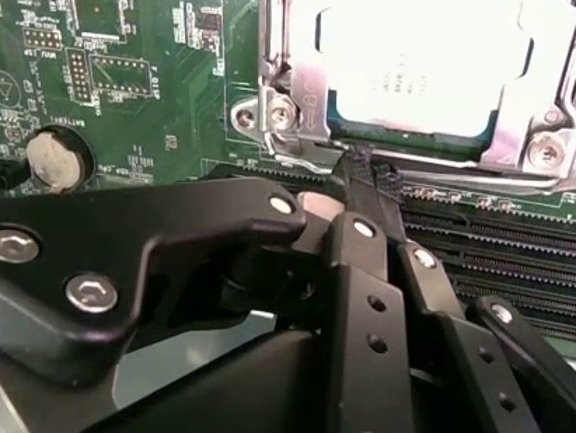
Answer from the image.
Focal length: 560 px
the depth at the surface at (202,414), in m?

~0.067 m

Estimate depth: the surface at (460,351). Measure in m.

~0.089 m

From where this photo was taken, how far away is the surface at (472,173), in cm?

~14.6 cm

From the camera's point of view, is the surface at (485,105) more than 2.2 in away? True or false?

True

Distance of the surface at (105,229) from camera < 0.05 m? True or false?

False

